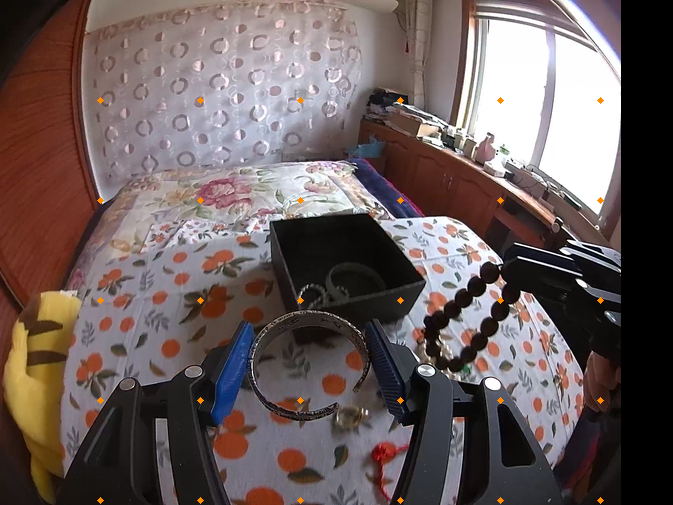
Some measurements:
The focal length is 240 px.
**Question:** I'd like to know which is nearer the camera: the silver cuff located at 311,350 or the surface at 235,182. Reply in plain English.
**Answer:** Measured from the camera, the closer of the silver cuff located at 311,350 and the surface at 235,182 is the silver cuff located at 311,350.

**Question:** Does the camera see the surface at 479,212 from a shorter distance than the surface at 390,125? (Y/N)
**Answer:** Y

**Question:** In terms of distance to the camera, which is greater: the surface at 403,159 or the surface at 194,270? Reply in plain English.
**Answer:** In terms of distance to the camera, between the surface at 403,159 and the surface at 194,270 the larger belongs to the surface at 403,159.

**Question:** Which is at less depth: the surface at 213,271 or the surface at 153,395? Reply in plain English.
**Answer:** Of the surface at 213,271 and the surface at 153,395, the lower depth value goes to the surface at 153,395.

